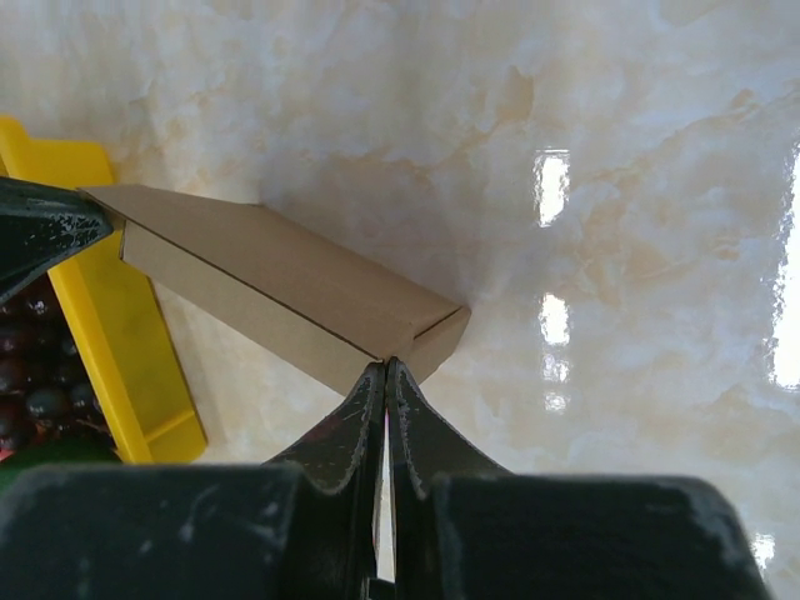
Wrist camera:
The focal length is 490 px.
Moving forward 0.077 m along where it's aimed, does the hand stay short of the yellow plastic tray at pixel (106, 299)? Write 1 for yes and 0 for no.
1

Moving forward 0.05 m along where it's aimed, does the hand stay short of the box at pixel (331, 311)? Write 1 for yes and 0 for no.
0

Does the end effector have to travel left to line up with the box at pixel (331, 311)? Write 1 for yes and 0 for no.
1

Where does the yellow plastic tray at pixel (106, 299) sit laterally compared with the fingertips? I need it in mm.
172 left

